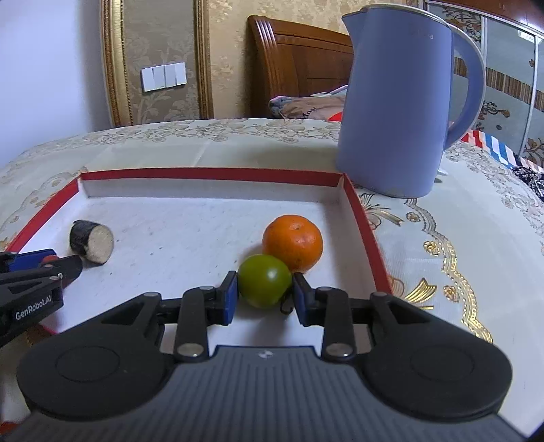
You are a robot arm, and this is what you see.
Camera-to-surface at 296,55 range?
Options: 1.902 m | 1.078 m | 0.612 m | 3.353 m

1.078 m

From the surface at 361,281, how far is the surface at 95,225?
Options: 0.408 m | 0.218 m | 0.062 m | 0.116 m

0.218 m

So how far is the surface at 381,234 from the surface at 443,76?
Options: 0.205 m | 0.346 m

0.205 m

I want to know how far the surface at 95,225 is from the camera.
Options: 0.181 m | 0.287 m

0.181 m

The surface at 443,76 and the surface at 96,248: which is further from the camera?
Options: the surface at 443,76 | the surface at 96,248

the surface at 443,76

